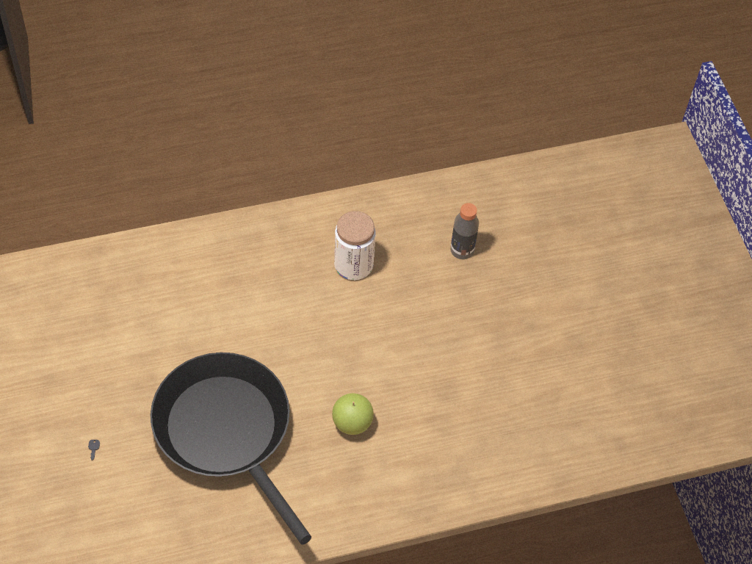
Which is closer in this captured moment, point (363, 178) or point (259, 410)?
point (259, 410)

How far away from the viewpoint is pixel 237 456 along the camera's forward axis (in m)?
2.523

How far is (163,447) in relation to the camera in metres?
2.486

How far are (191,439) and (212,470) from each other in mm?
71

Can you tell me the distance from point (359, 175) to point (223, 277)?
4.118 feet

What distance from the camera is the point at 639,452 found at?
2563 millimetres

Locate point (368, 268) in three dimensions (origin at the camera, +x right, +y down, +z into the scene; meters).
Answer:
(-0.014, -0.025, 2.710)

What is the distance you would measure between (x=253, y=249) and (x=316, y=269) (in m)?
0.126

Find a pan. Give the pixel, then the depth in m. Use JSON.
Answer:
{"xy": [225, 421], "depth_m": 2.557}

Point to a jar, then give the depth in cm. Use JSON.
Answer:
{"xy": [355, 245], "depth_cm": 263.3}

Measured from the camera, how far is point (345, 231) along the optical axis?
103.51 inches

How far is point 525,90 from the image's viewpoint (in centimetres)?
410.2

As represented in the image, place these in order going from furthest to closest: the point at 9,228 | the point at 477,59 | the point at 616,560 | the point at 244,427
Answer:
the point at 477,59, the point at 9,228, the point at 616,560, the point at 244,427

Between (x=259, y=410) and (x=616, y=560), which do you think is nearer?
(x=259, y=410)

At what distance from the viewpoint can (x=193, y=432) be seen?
254.4 cm

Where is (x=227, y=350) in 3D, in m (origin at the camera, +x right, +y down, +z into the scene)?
(-0.269, 0.124, 2.638)

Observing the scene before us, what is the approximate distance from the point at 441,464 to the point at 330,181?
4.961 feet

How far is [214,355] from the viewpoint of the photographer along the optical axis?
101.70 inches

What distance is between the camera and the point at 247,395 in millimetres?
2587
